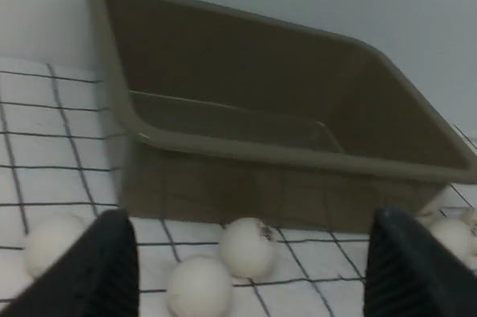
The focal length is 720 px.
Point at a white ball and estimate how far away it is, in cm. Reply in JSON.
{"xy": [200, 278], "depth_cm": 43.1}
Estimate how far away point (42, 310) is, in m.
0.083
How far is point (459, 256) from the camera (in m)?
0.588
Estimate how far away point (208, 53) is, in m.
0.660
